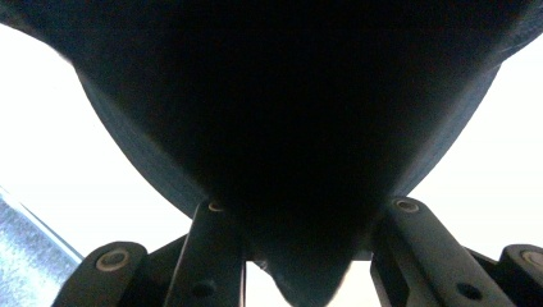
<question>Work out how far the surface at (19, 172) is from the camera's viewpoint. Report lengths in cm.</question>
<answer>~18.1cm.</answer>
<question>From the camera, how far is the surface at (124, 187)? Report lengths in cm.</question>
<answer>~18.2cm.</answer>
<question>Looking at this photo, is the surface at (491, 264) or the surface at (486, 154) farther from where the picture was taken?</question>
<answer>The surface at (486, 154).</answer>
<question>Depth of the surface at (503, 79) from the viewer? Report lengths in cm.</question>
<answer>~16.3cm.</answer>
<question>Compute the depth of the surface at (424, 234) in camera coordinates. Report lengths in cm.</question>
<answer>~6.4cm.</answer>
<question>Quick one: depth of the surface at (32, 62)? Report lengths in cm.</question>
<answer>~16.5cm.</answer>
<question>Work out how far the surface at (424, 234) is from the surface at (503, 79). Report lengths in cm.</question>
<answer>~15.5cm.</answer>
